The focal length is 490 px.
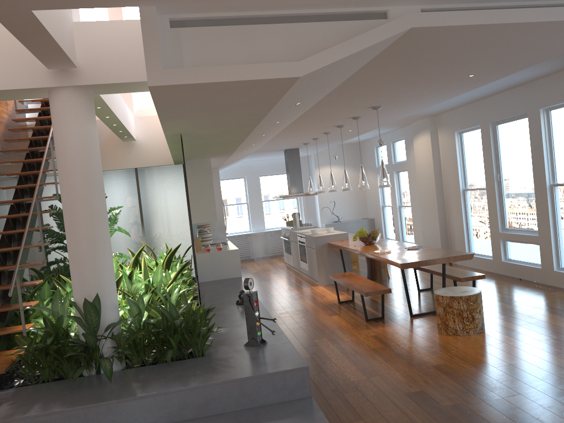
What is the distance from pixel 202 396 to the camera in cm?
330

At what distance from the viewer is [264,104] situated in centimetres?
362

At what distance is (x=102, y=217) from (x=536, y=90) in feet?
18.4

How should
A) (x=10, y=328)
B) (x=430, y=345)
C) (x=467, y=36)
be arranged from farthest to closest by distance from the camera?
1. (x=430, y=345)
2. (x=10, y=328)
3. (x=467, y=36)

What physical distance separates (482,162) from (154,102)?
6.24 meters

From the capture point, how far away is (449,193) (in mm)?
8759

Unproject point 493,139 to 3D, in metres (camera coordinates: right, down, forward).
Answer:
(3.21, -1.09, 7.43)

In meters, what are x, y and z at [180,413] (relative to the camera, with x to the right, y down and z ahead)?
(-0.68, 1.36, 3.27)

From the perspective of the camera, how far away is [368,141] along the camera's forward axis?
12.3 m

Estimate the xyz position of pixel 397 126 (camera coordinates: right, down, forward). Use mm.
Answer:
(2350, -1725, 9900)

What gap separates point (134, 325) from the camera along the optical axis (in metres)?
4.20

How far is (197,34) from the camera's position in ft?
9.48

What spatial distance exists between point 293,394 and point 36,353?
1.89m

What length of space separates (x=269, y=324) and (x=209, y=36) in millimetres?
2763

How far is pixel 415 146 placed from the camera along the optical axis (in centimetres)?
959

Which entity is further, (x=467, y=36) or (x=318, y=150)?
(x=318, y=150)

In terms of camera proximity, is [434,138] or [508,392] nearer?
[508,392]

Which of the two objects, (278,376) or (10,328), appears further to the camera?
(10,328)

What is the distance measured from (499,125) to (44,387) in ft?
22.1

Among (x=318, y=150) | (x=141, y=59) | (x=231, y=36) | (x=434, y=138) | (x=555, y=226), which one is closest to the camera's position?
(x=231, y=36)

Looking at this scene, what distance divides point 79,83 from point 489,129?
599cm

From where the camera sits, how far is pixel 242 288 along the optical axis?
6645 mm

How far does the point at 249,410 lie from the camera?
10.9 ft
